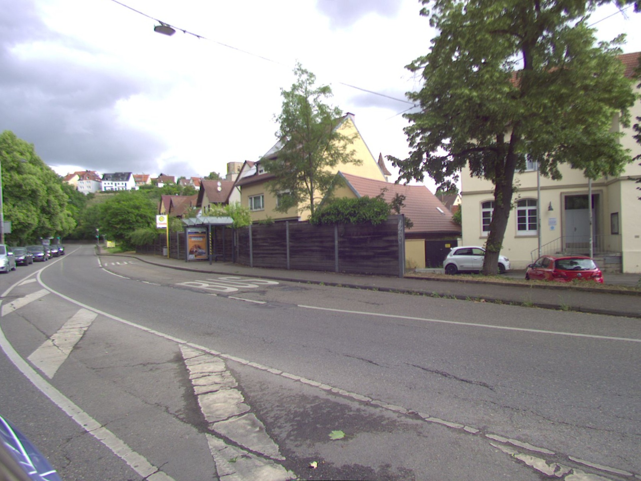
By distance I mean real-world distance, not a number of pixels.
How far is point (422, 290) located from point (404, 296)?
50 cm

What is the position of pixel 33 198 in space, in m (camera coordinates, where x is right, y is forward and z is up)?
(-37.04, 52.68, 5.25)

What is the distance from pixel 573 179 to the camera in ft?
72.5

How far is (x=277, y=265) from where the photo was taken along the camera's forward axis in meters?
18.3

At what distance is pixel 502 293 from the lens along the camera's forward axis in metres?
9.33

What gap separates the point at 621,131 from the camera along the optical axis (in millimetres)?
12091

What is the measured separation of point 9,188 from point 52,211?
1138 centimetres

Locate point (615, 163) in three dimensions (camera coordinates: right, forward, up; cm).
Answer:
(929, 1233, 236)

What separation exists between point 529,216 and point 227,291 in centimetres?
1884

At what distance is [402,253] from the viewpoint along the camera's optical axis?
13.1 meters

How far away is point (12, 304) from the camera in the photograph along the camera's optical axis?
34.6ft

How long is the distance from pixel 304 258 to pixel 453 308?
9.12 m

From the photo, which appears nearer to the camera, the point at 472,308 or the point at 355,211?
the point at 472,308

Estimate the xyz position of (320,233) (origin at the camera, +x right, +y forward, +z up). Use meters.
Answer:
(0.02, 16.06, 0.26)

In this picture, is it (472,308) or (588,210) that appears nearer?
(472,308)

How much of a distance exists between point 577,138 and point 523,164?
1.82 meters

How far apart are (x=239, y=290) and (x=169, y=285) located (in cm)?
384

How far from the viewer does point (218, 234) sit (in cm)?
2635

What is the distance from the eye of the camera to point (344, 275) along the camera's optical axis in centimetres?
1502

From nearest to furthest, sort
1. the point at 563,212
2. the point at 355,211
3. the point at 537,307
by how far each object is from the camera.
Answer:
the point at 537,307 → the point at 355,211 → the point at 563,212

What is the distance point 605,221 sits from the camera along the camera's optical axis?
70.7 feet

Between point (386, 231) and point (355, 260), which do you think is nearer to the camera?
point (386, 231)

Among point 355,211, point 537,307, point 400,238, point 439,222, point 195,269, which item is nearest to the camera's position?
point 537,307
